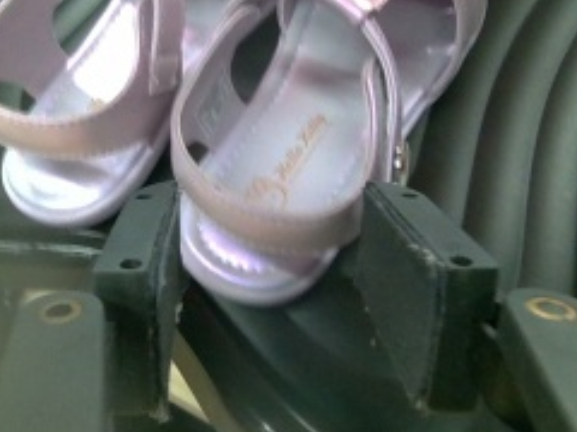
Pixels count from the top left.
Of pixel (x=460, y=344) and pixel (x=558, y=13), which sits deeper in the scene?
Between pixel (x=460, y=344) and pixel (x=558, y=13), the greater distance from the camera belongs to pixel (x=558, y=13).

Of pixel (x=510, y=210) and pixel (x=162, y=82), which sits deeper in the scene?
Between pixel (x=510, y=210) and pixel (x=162, y=82), the greater distance from the camera belongs to pixel (x=510, y=210).

Of pixel (x=311, y=416) and pixel (x=513, y=128), which sits deeper in the scene?
Between pixel (x=311, y=416) and pixel (x=513, y=128), the greater distance from the camera belongs to pixel (x=513, y=128).

